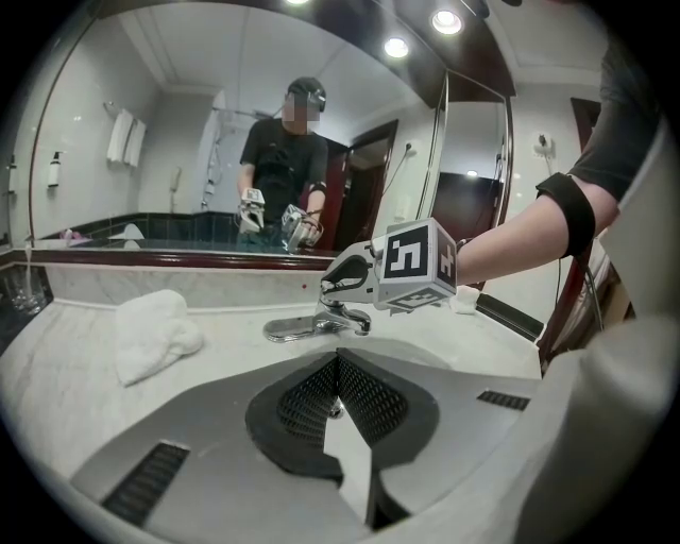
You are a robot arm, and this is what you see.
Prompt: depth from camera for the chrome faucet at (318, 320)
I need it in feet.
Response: 1 foot

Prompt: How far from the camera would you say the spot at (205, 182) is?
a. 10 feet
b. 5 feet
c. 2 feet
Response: b.

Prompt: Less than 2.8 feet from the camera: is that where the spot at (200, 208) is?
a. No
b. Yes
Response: a.

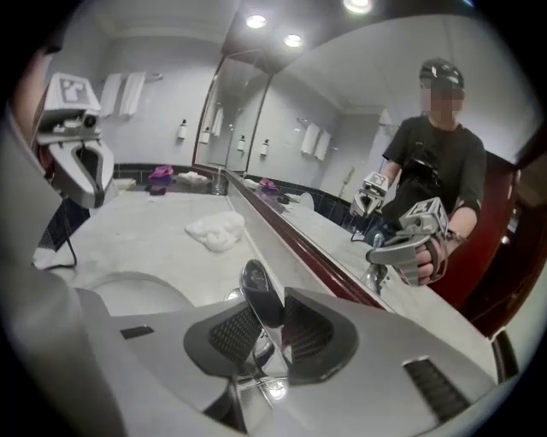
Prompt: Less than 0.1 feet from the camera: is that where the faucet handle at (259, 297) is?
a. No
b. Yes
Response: a.

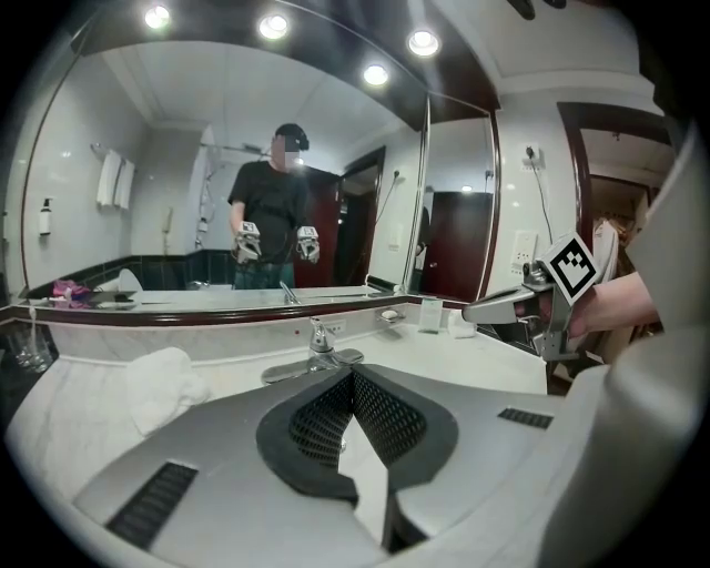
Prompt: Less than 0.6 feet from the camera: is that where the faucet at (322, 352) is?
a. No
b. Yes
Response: a.

